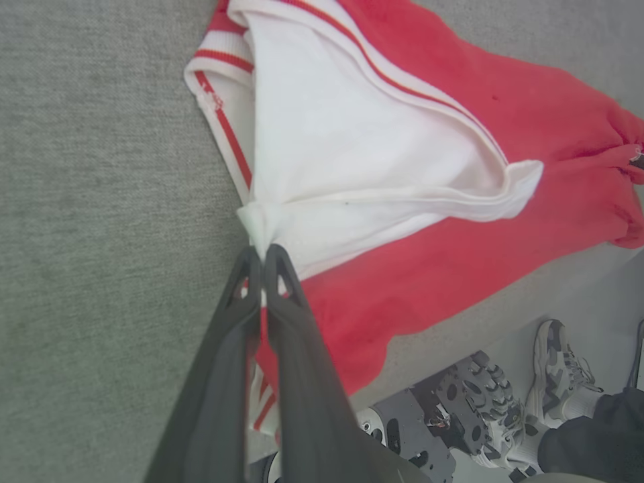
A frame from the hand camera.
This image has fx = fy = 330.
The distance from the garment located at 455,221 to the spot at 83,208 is 185 millimeters.
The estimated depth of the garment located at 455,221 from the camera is 200 millimeters.
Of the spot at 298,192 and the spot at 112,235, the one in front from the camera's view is the spot at 112,235.
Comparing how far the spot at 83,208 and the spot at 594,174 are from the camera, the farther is the spot at 594,174.
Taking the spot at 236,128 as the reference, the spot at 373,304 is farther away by 51 millimeters.
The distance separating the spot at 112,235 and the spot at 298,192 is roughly 73 millimeters.
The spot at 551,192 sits 260 millimeters from the camera.
